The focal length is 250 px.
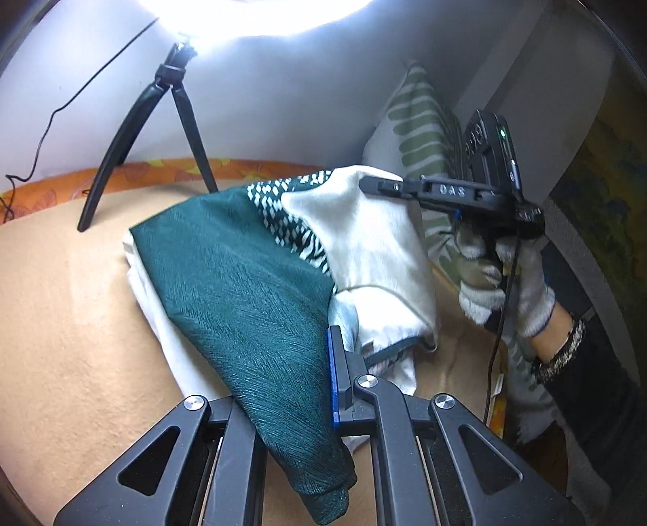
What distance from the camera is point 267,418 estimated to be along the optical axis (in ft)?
0.214

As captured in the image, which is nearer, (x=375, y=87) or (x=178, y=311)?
(x=178, y=311)

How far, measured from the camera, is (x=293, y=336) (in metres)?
0.096

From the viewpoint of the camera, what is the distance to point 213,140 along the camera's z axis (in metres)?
0.336

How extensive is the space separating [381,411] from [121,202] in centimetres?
28.8

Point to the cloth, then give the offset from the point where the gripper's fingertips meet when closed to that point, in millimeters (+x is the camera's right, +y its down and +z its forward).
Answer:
[242, 275], offset (-34, -32, -23)

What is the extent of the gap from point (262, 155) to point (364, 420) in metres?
0.467

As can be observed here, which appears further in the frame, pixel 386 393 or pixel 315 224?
pixel 315 224

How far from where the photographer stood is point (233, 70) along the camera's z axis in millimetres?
256

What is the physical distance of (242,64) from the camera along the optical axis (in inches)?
10.05

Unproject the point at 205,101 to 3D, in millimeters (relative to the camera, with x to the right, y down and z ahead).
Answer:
(-162, -238, 268)

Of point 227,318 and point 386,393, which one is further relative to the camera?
point 227,318

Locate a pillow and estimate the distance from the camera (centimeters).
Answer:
(420, 134), 50.5 centimeters

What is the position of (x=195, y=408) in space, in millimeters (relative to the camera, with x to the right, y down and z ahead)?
(-39, 44, 62)

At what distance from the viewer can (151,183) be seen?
243mm

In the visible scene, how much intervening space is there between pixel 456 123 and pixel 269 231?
976 mm

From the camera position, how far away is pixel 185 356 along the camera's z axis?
0.326 feet

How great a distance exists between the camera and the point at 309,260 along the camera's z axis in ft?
0.534

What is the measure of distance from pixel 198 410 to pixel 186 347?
0.047 meters
